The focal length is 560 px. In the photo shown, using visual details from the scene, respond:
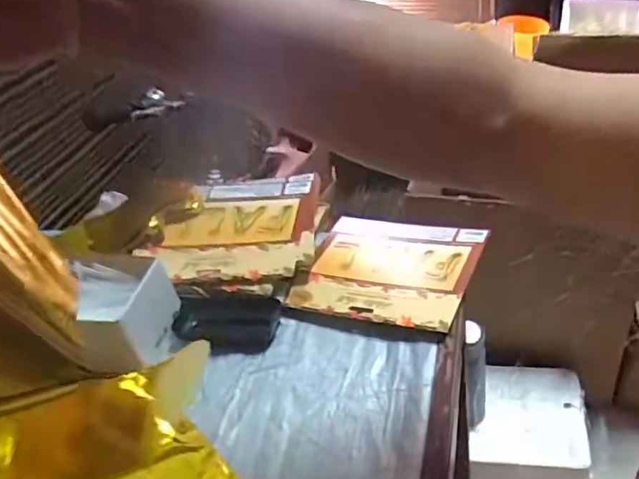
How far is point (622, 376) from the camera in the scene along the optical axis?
1076mm

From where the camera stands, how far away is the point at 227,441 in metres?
0.493

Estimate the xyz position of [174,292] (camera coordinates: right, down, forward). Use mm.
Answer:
(-151, 58, 614)

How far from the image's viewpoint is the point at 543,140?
1.034 feet

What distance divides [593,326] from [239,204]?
764 millimetres

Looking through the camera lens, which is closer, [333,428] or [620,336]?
[333,428]

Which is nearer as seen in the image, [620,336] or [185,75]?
[185,75]

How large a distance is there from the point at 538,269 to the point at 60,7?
954 millimetres

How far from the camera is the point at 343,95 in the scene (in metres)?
0.317

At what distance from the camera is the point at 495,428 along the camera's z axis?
1036mm

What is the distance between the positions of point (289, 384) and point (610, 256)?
0.736 m

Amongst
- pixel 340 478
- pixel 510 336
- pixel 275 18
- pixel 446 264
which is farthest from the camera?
pixel 510 336

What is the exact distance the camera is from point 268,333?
1.902 feet

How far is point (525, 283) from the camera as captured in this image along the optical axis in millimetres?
1054

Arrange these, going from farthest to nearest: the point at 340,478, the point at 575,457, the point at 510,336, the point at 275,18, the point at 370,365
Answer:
the point at 510,336 > the point at 575,457 > the point at 370,365 > the point at 340,478 > the point at 275,18

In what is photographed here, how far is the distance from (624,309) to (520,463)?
361mm

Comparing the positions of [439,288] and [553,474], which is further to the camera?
[553,474]

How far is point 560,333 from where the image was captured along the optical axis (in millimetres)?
1077

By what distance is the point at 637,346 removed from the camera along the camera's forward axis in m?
1.032

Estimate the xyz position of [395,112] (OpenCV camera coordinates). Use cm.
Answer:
(4.4, -7.2, 31.9)

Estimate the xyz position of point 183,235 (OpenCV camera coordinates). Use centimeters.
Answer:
(-15.4, -0.3, 67.3)

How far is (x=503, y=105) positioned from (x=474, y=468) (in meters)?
0.878

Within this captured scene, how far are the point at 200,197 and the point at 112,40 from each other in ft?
1.415
